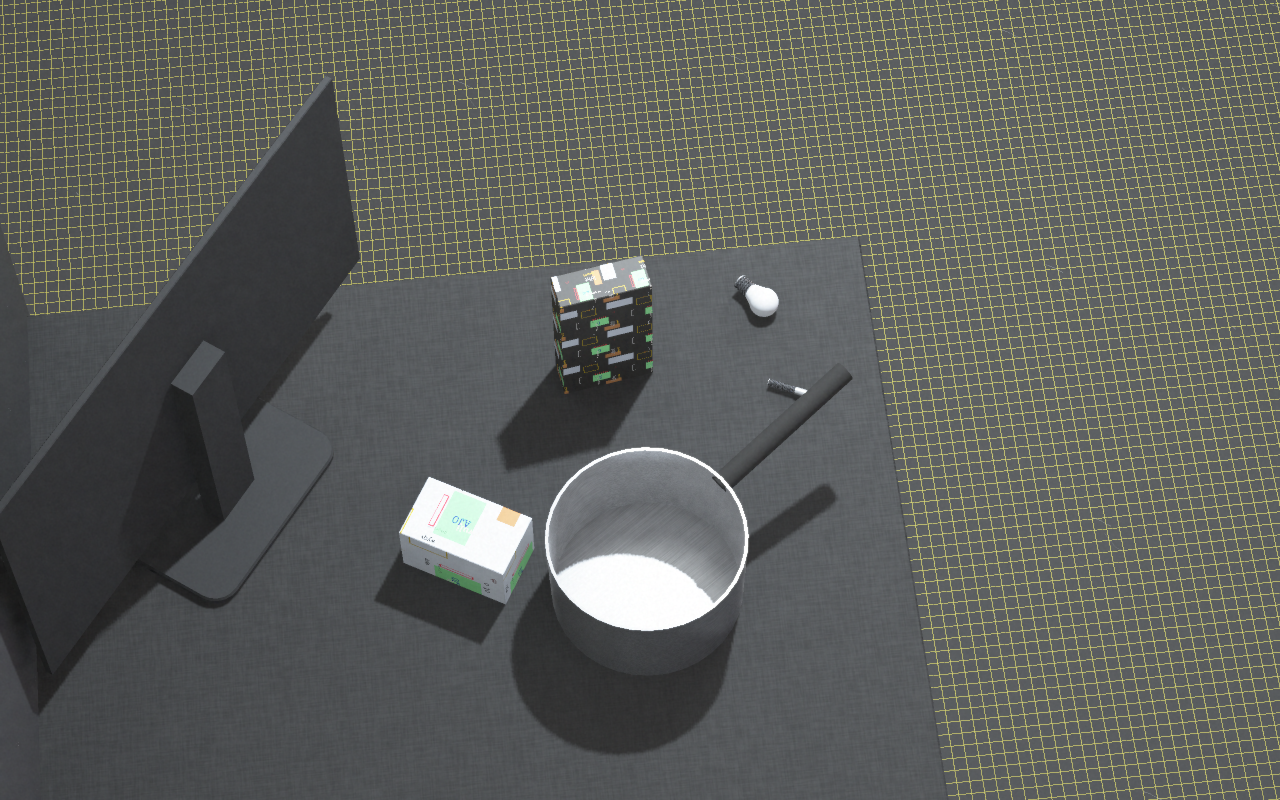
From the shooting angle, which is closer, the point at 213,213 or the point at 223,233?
the point at 223,233

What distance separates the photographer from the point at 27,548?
10.598 ft

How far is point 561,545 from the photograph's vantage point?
3.55m

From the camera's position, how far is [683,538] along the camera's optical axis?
357.3 cm

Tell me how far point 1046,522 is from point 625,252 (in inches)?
26.42

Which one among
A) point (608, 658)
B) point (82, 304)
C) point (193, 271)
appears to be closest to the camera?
point (193, 271)

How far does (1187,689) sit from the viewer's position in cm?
436.6

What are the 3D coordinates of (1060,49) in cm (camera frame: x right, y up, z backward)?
(57.7, 48.1, -481.7)

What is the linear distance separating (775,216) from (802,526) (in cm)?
117.3

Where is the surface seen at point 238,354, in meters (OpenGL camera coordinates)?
(-0.397, 0.045, -3.473)

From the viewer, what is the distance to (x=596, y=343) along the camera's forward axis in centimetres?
358.0

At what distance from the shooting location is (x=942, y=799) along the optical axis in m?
3.44

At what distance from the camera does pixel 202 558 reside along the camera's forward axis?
356.0cm

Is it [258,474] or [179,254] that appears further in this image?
[179,254]

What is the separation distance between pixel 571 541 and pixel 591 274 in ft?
0.91

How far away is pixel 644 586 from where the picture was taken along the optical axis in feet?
11.64

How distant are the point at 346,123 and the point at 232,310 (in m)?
1.39

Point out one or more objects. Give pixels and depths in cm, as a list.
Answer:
- bulb [758,297]: 367.7 cm
- monitor [192,407]: 336.8 cm
